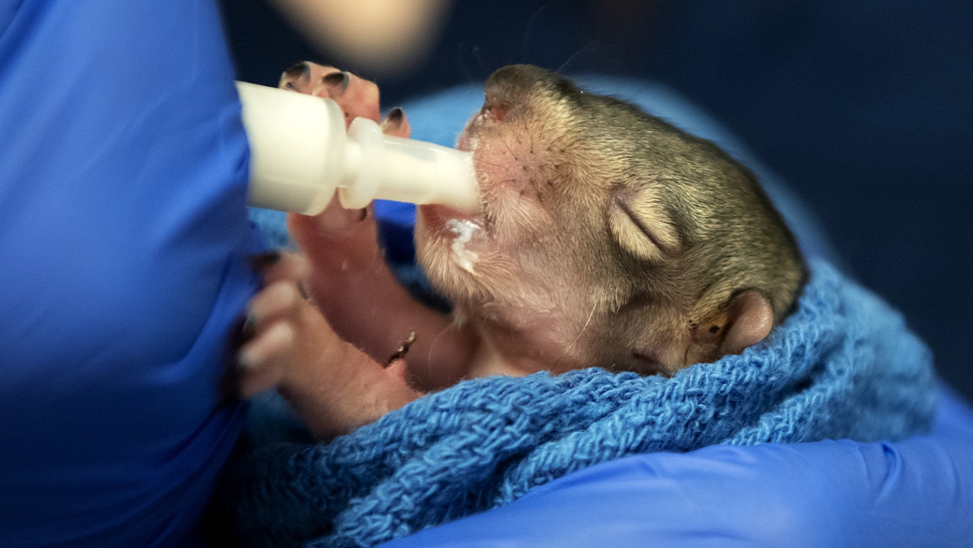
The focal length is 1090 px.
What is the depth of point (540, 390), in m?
0.12
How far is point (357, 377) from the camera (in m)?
0.13
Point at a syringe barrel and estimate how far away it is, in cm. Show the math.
Position in the image: (341, 158)
Edges: (248, 137), (478, 191)
Apparent size = √((478 - 248)² + (191 - 137)²) = 236 px
Real size ≈ 2.3 cm
Depth = focal length · real size / apparent size = 1090 · 2.3 / 236 = 10.6 cm
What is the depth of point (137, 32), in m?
0.10
